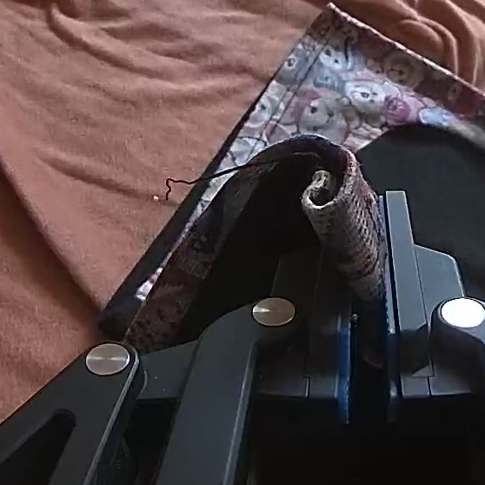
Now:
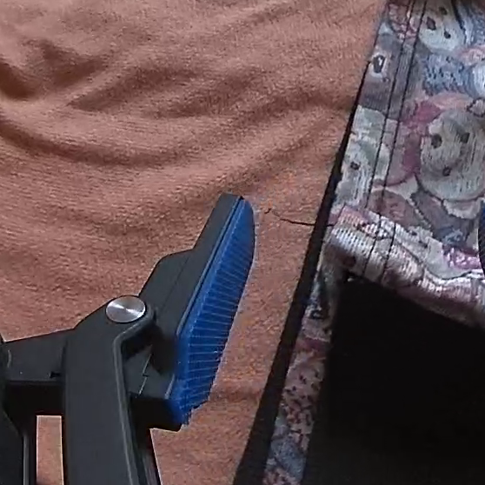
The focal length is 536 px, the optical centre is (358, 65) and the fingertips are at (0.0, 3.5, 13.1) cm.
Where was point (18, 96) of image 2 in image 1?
[69, 14]
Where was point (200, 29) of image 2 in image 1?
[191, 14]
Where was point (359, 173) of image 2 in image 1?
[264, 111]
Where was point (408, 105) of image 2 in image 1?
[302, 88]
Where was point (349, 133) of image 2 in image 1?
[264, 92]
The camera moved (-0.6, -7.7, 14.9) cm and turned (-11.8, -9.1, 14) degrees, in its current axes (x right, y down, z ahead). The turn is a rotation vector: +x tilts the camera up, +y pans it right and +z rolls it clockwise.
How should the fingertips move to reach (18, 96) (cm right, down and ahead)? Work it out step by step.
Same point in image 1: (69, 14)
Lens distortion: significant, but it mostly cancels in the depth
Corrected for the turn = (69, 14) rotated by (11.8, 9.1, -14) degrees = (148, -33)
Parallax in x = 148 - 18 = 130 px
Pixels from centre = 148 - 358 = -210 px
Depth = (focal length · move right - pixels from centre · move ahead) / parallax = (536 · (-0.6) - (-210) · 14.9) / 130 = (-321.6 - (-3129)) / 130 = 2807.4 / 130 = 21.6 cm
Right of the camera ≈ -16.1 cm
Down from the camera ≈ 1.5 cm
Offset = (right, down, depth) - fingertips = (-16.1, 1.5, 21.6) - (0.0, 3.5, 13.1) = (-16.1, -2.0, 8.5) cm
Between the fingers? no
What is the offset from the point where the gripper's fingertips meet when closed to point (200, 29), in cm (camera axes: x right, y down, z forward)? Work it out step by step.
Same point in image 1: (191, 14)
Lens distortion: small
Corrected for the turn = (191, 14) rotated by (11.8, 9.1, -14) degrees = (256, -64)
Parallax in y = -64 - 29 = -93 px
Pixels from centre = -64 - 65 = -129 px
Depth = (focal length · move down - pixels from centre · move ahead) / parallax = (536 · (-7.7) - (-129) · 14.9) / (-93) = (-4127.2 - (-1922.1)) / (-93) = -2205.1 / (-93) = 23.7 cm
Right of the camera ≈ -7.3 cm
Down from the camera ≈ -1.7 cm
Offset = (right, down, depth) - fingertips = (-7.3, -1.7, 23.7) - (0.0, 3.5, 13.1) = (-7.3, -5.2, 10.6) cm
Between the fingers? no
